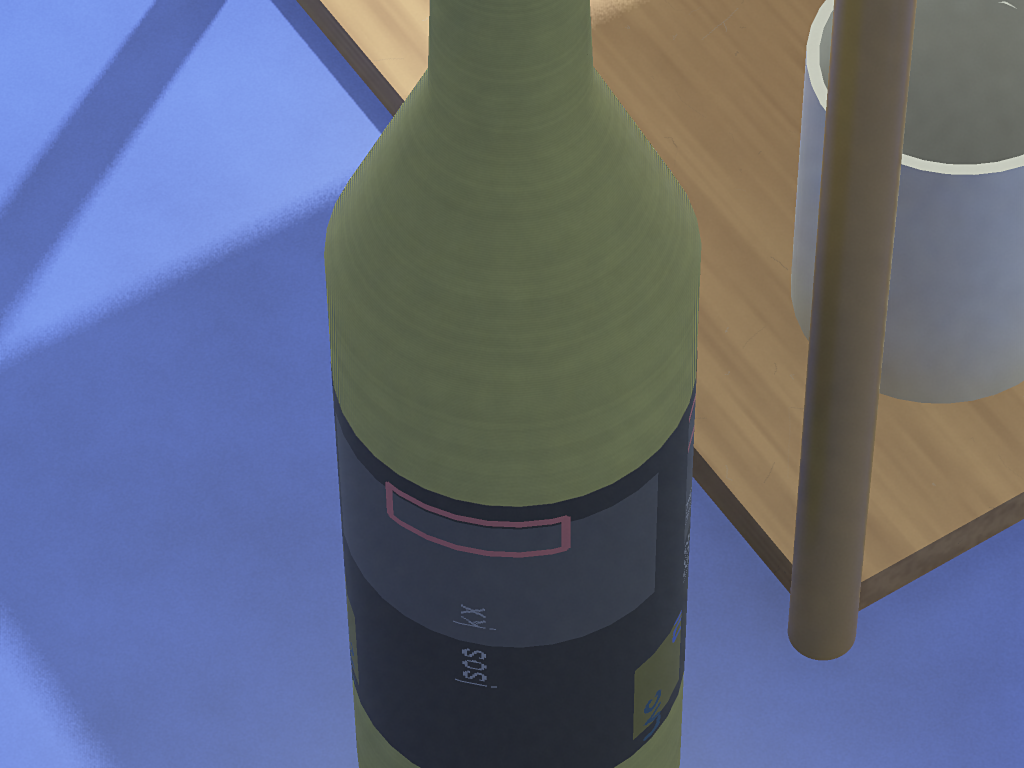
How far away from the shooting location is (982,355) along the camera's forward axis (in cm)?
108.1

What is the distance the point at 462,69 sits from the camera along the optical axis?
840 mm

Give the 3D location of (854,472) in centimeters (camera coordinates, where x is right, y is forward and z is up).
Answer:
(7.7, 100.5, -2.0)

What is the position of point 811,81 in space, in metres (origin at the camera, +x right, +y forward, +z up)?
(0.070, 1.042, 0.070)

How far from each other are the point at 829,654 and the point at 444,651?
5.48 inches

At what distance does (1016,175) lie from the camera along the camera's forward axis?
1.028 meters

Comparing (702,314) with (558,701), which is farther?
(702,314)

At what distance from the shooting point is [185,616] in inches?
42.28

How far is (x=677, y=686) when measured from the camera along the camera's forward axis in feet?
3.307

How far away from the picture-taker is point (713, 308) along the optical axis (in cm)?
111.3

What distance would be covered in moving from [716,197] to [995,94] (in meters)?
0.079

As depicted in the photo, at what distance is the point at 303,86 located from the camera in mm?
1174

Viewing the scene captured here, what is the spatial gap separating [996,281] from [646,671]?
14.5 centimetres

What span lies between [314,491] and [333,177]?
0.099 meters

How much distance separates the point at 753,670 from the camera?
41.86 inches

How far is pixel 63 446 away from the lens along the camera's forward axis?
43.48 inches

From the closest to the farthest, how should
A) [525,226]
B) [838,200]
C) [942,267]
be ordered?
[525,226]
[838,200]
[942,267]

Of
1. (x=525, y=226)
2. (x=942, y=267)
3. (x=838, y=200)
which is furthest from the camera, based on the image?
(x=942, y=267)

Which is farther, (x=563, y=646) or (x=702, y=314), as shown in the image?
(x=702, y=314)

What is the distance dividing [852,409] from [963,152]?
0.155 meters

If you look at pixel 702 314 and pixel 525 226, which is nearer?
pixel 525 226

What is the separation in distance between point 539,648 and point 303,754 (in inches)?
4.63

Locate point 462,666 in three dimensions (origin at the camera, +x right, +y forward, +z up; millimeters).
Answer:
(-11, 959, -60)
